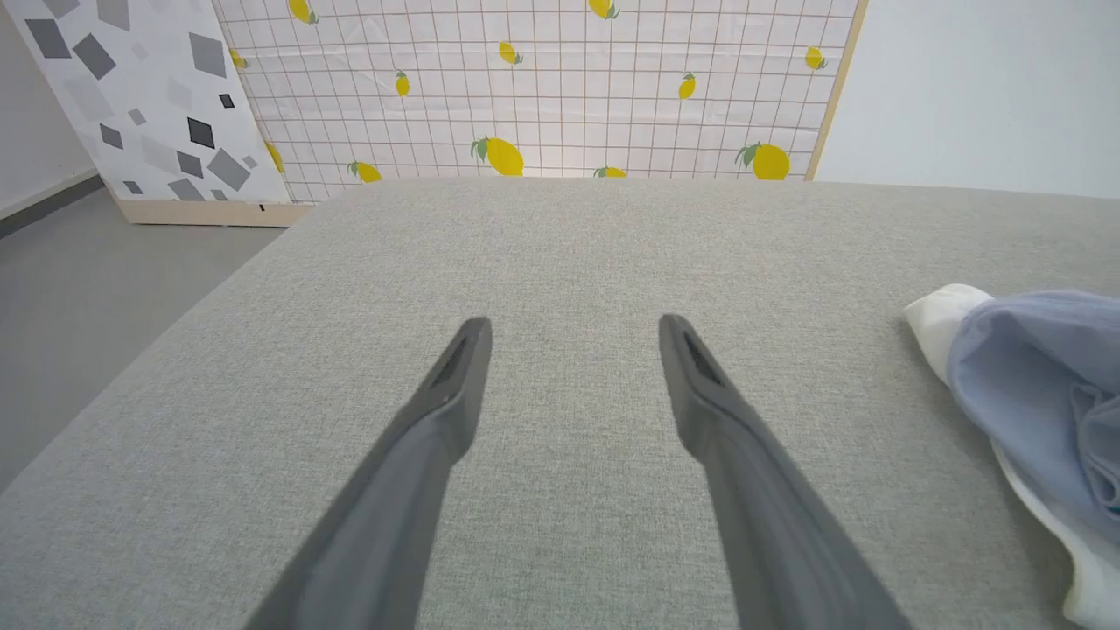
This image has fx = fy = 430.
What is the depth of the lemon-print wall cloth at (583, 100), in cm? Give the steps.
Real size ≈ 124.8 cm
Edge pixels: (249, 100), (829, 100)
Apparent size = 829 − 249 = 580 px
Distance from the camera = focal length × real size / apparent size = 430 × 124.8 / 580 = 92.5 cm
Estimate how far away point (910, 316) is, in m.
0.250
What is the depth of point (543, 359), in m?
0.247
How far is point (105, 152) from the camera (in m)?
1.067
